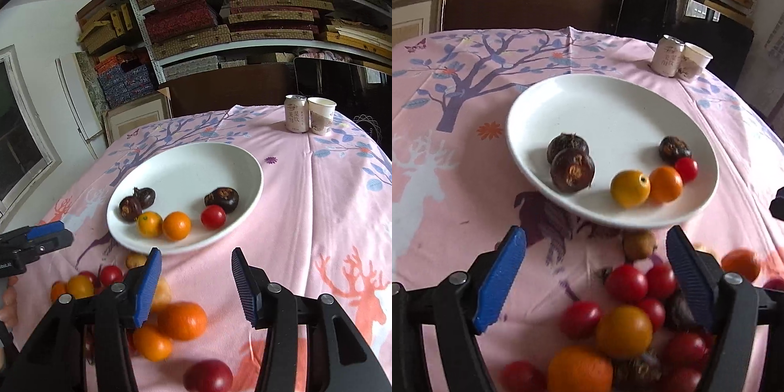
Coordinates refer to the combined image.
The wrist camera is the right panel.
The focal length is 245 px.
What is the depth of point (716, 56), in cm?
128.7
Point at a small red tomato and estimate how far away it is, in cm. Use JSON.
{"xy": [686, 168], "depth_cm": 26.7}
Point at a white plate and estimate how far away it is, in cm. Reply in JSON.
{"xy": [598, 106], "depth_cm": 35.2}
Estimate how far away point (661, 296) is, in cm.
17.1
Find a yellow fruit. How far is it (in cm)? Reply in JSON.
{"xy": [629, 188], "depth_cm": 21.5}
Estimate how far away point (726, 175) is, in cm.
32.3
